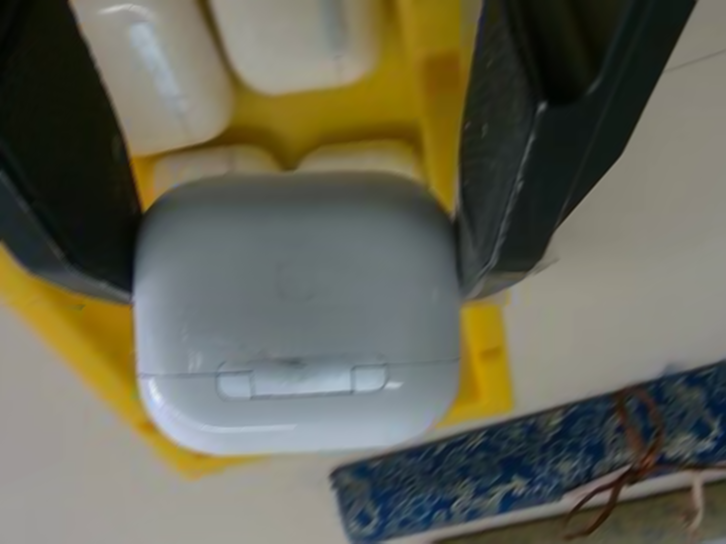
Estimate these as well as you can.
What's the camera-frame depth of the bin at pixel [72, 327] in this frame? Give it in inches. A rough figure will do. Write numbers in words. six inches
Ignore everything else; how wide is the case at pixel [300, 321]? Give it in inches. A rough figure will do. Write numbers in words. two inches
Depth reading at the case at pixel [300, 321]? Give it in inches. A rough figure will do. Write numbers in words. three inches
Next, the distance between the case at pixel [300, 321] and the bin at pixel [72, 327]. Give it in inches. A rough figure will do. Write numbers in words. four inches
